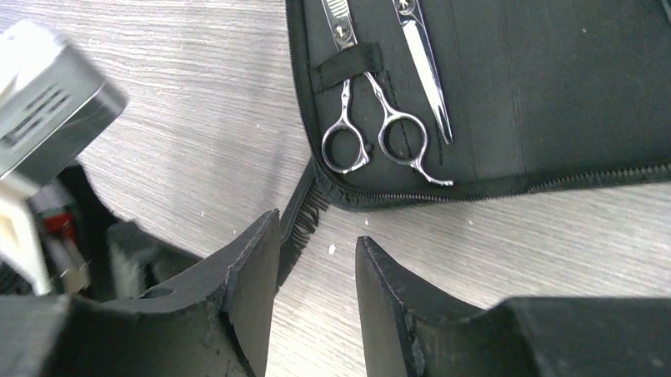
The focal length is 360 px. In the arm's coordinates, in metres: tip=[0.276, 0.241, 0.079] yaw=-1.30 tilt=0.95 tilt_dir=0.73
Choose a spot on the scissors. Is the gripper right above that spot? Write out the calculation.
Scissors: at (348, 41)
Where the gripper would land: (374, 224)
Gap right in the image ≈ -0.016 m
Gap up in the image ≈ 0.104 m
Image right, in the arm's axes = (cos(yaw), sin(yaw)) = (cos(-1.30), sin(-1.30)) = (0.267, -0.964)
Image up, in the arm's axes = (-sin(yaw), cos(yaw)) = (0.964, 0.267)
Move = gap right × image right + gap up × image up = -0.016 × (0.267, -0.964) + 0.104 × (0.964, 0.267) = (0.096, 0.043) m
Target = tip + move = (0.276, 0.241) + (0.096, 0.043) = (0.372, 0.284) m
Length of the move = √(0.096² + 0.043²) = 0.105 m
Lined up (within 0.02 m)? 0.105 ≥ 0.02, so no
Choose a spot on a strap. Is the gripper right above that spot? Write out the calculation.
Strap: at (358, 60)
Where the gripper would land: (374, 224)
Gap right in the image ≈ -0.006 m
Gap up in the image ≈ 0.090 m
Image right, in the arm's axes = (cos(yaw), sin(yaw)) = (cos(-1.30), sin(-1.30)) = (0.267, -0.964)
Image up, in the arm's axes = (-sin(yaw), cos(yaw)) = (0.964, 0.267)
Move = gap right × image right + gap up × image up = -0.006 × (0.267, -0.964) + 0.090 × (0.964, 0.267) = (0.085, 0.030) m
Target = tip + move = (0.276, 0.241) + (0.085, 0.030) = (0.361, 0.271) m
Length of the move = √(0.085² + 0.030²) = 0.090 m
Lined up (within 0.02 m)? 0.090 ≥ 0.02, so no
